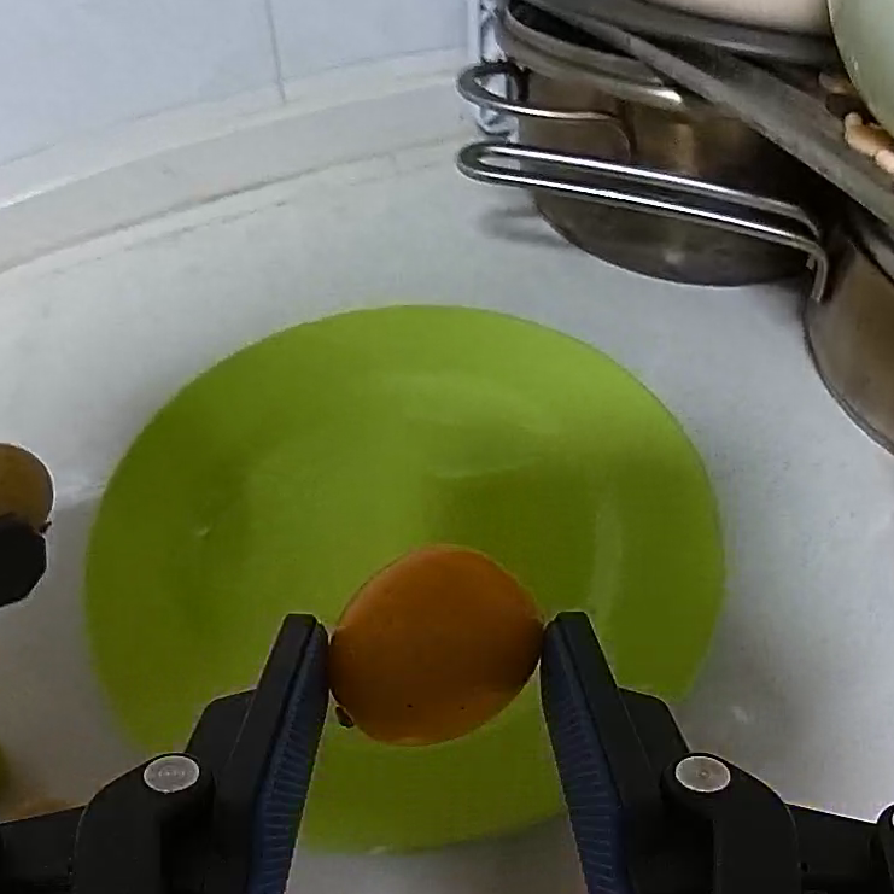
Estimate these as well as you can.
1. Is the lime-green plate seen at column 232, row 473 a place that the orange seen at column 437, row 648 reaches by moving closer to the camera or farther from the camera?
Farther
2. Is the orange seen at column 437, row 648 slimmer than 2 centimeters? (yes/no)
No
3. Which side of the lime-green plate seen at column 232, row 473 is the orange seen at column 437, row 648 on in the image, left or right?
Right
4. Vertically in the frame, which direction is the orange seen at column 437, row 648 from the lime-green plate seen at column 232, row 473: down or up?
Down
